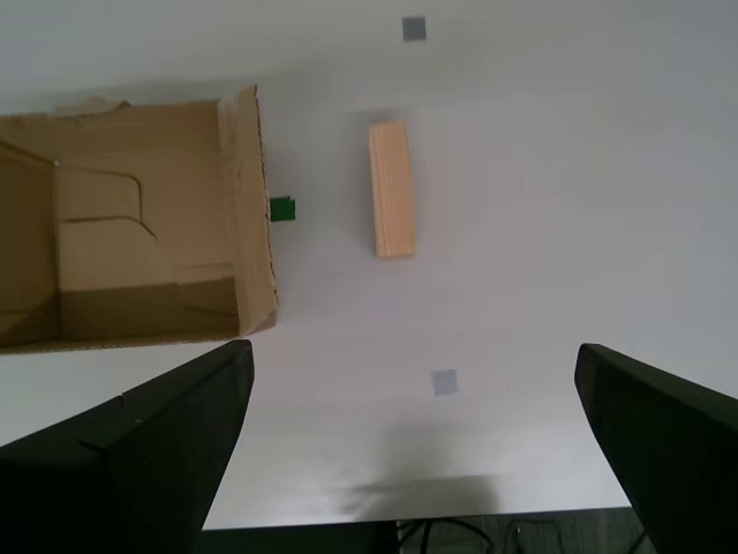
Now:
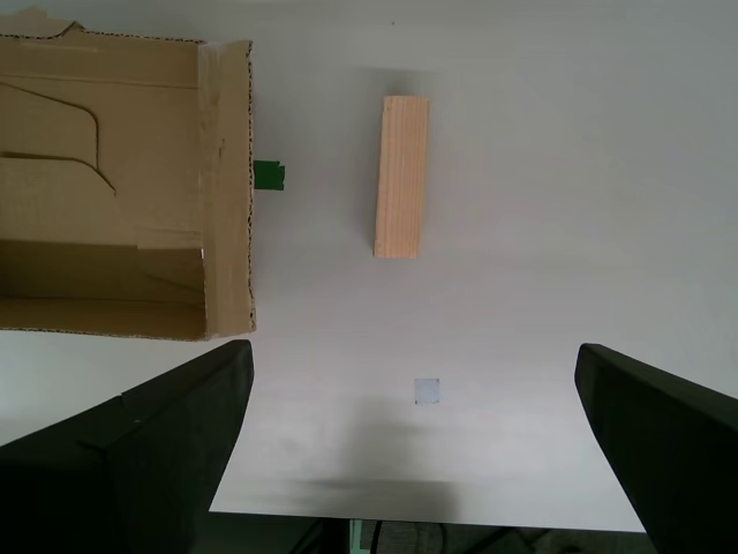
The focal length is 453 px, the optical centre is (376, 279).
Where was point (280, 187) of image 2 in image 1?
[293, 217]
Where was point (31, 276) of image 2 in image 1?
[89, 320]
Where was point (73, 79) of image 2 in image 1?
[120, 154]
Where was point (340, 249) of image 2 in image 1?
[350, 264]
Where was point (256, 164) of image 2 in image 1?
[271, 201]
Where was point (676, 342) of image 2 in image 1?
[673, 309]
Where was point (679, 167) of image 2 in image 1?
[638, 153]
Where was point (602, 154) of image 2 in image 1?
[566, 151]
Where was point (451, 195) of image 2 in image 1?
[440, 204]
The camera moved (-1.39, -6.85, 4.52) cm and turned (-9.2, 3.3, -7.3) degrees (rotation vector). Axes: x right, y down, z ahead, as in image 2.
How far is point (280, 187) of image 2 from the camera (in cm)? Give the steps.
In image 1: (293, 217)
Lens distortion: small
With the camera's turn undone = (293, 217) rotated by (9.2, -3.3, 7.3) degrees = (276, 127)
Parallax in y = 127 − 187 = -60 px
Pixels from centre = 127 − 279 = -152 px
Depth = (focal length × move down − pixels from centre × move ahead) / parallax = (453 × (-6.85) − (-152) × 4.52) / (-60) = (-3103.05 − (-687.04)) / (-60) = -2416.01 / (-60) = 40.3 cm
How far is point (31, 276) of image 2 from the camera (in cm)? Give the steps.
In image 1: (89, 320)
Lens distortion: small
With the camera's turn undone = (89, 320) rotated by (9.2, -3.3, 7.3) degrees = (51, 207)
Parallax in y = 207 − 276 = -69 px
Pixels from centre = 207 − 279 = -72 px
Depth = (focal length × move down − pixels from centre × move ahead) / parallax = (453 × (-6.85) − (-72) × 4.52) / (-69) = (-3103.05 − (-325.44)) / (-69) = -2777.61 / (-69) = 40.3 cm
